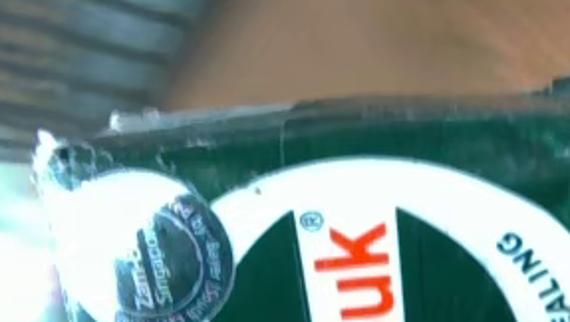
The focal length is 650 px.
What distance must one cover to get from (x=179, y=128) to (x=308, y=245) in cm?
1.8

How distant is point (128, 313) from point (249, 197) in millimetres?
19

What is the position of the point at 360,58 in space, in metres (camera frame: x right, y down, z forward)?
(0.049, -0.065, 0.419)

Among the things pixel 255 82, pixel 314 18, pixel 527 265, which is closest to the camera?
pixel 527 265

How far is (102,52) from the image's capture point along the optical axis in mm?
529

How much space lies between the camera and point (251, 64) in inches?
20.50

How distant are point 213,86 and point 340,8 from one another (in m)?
0.15

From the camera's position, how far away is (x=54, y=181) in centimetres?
7.0

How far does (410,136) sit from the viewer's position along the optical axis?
0.207ft

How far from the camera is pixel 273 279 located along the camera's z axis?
6.7 cm

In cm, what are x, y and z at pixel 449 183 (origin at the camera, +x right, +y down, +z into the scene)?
(1.6, 0.2, 6.3)

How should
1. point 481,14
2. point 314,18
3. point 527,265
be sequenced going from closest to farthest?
point 527,265
point 481,14
point 314,18

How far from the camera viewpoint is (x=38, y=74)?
514mm

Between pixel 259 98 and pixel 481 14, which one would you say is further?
pixel 259 98

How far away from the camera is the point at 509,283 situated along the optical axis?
0.211ft

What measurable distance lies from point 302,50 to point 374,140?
0.41m

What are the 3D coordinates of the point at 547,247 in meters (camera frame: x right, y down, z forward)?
(0.027, 0.009, 0.063)

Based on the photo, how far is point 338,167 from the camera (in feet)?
0.21

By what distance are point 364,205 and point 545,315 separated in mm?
23

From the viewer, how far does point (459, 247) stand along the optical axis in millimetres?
64

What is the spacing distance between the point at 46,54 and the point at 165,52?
0.307ft

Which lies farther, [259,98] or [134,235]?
[259,98]

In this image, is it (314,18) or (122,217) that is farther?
(314,18)
